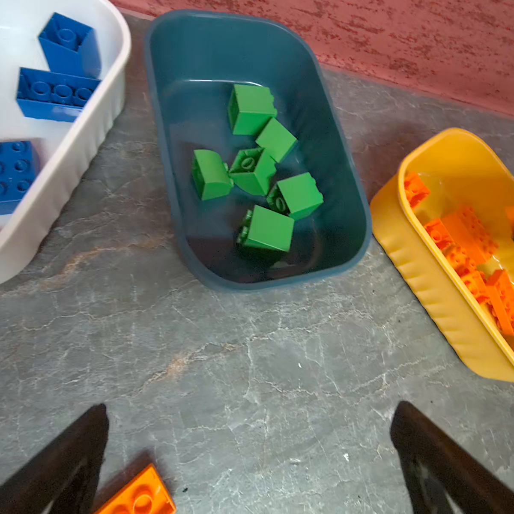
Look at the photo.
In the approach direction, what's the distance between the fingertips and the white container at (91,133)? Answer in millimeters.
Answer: 177 millimeters
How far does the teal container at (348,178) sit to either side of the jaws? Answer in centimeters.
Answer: 9.2 centimeters to the right
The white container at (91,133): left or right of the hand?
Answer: left
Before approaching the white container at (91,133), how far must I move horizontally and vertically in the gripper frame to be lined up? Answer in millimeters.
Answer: 119 millimeters to the left, 66 millimeters up
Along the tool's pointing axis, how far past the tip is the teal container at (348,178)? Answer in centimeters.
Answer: 19.9 centimeters
